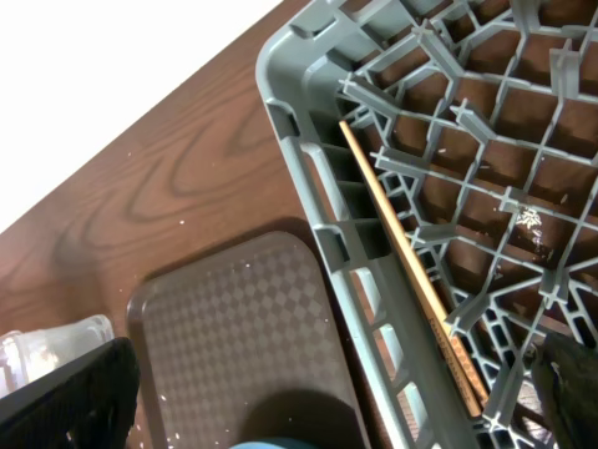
[request] How far is the surface at (187, 313) to the surface at (136, 381)? (Unit: m)
[reply] ~0.394m
[request] How far is the surface at (320, 235) to the surface at (318, 188)? (Unit: m)
[reply] ~0.033m
[request] How far is the surface at (516, 69) to the surface at (203, 314)? (Unit: m)
[reply] ~0.385m
[request] How far does the camera sit from the surface at (516, 69)? (Unit: m)
[reply] ~0.269m
[request] Of the surface at (451, 272) and the surface at (187, 313), which has the smaller depth?
[reply] the surface at (451, 272)
[request] Say whether the surface at (318, 188) sits closer to the lens than the surface at (136, 381) does.
[reply] no
[request] How far from the camera would you say the surface at (203, 314) is? (Unit: m)
[reply] ~0.463m
[request] Estimate how far from the lens the surface at (320, 235) is. (Unit: m)
[reply] ~0.258m
